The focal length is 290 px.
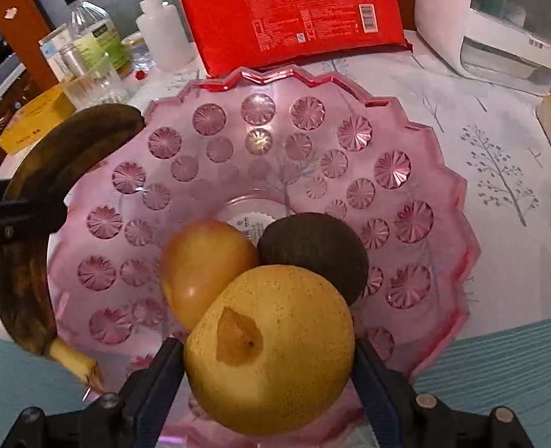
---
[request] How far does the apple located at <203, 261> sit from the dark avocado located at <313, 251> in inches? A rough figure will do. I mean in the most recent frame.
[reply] 2 inches
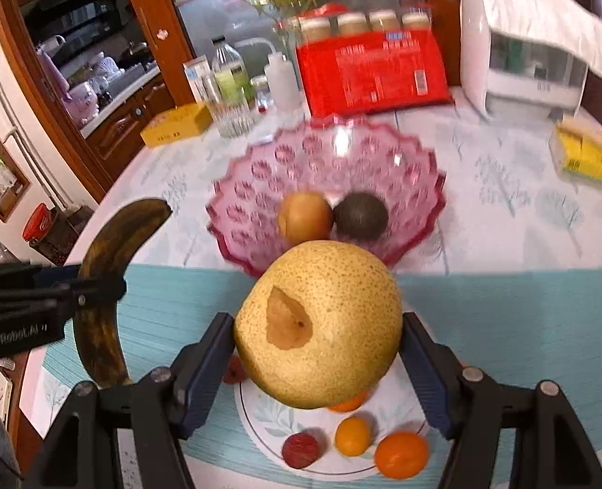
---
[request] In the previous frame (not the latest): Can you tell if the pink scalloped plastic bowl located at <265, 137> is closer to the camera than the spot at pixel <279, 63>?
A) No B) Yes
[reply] B) Yes
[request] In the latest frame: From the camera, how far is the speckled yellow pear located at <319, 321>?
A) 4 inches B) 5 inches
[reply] A) 4 inches
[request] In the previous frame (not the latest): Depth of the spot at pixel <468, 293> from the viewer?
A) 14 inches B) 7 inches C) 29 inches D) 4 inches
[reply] B) 7 inches
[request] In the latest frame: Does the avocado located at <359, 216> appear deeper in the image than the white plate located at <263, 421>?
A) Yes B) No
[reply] A) Yes
